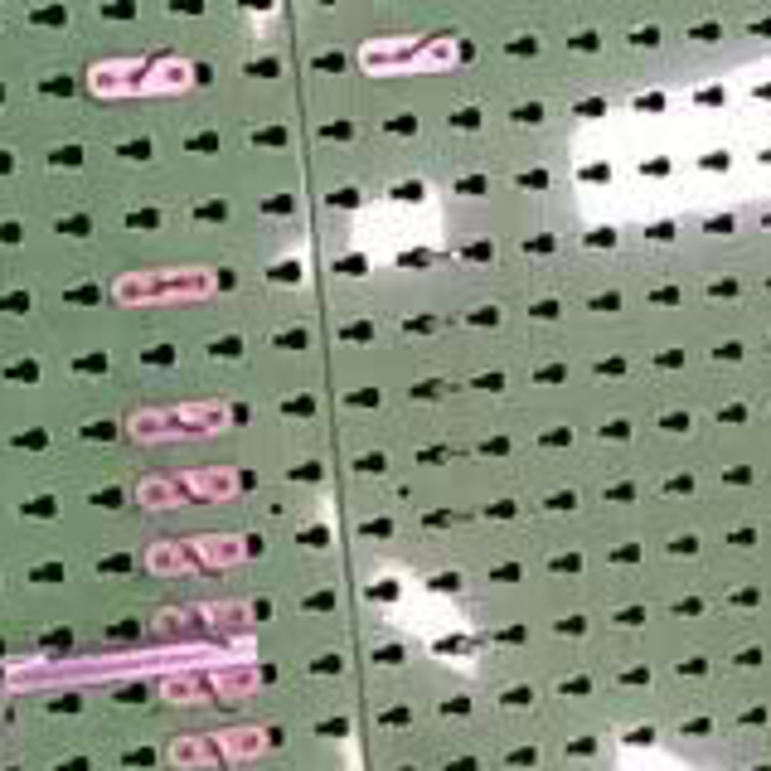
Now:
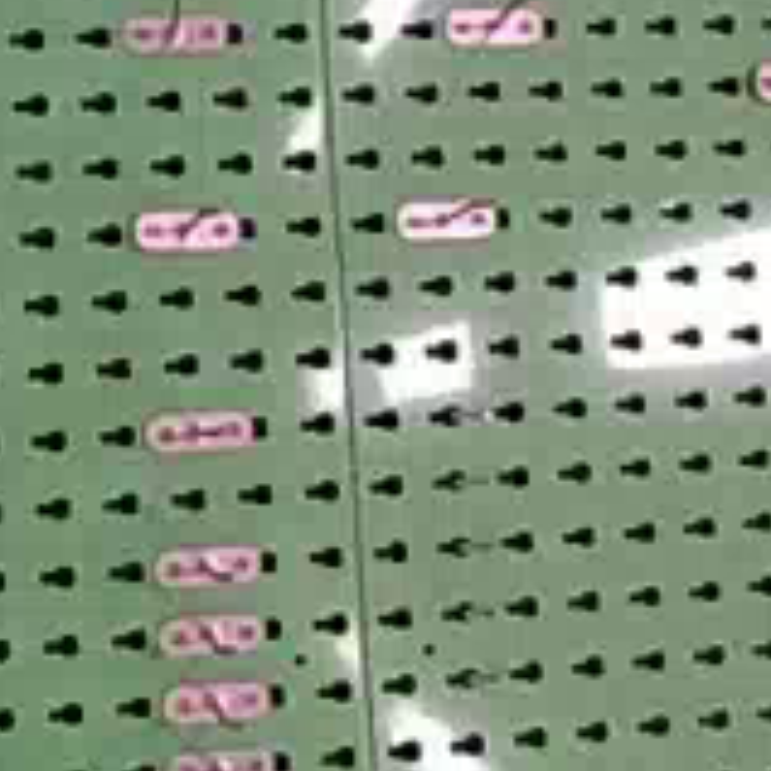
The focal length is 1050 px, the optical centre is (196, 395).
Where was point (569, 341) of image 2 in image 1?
[536, 176]
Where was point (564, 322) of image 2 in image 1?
[531, 157]
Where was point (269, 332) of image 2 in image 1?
[230, 180]
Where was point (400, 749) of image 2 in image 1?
[377, 589]
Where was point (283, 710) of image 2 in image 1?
[262, 558]
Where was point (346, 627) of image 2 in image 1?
[321, 475]
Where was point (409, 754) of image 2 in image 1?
[387, 593]
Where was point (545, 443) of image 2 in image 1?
[514, 281]
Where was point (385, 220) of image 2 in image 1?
[345, 58]
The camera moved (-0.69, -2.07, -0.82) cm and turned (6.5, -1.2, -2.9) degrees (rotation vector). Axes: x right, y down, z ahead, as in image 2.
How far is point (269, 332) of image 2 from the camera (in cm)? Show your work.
Match in image 1: (230, 180)
Lens distortion: small
With the camera's turn undone = (230, 180) rotated by (-6.5, 1.2, 2.9) degrees = (259, 304)
Disparity in y = 304 - 332 = -28 px
Pixels from centre = 304 - 395 = -91 px
Depth = (focal length * move down - pixels from centre * move ahead) / disparity = (1050 * (-2.07) - (-91) * (-0.82)) / (-28) = (-2173.5 - 74.62) / (-28) = -2248.12 / (-28) = 80.3 cm
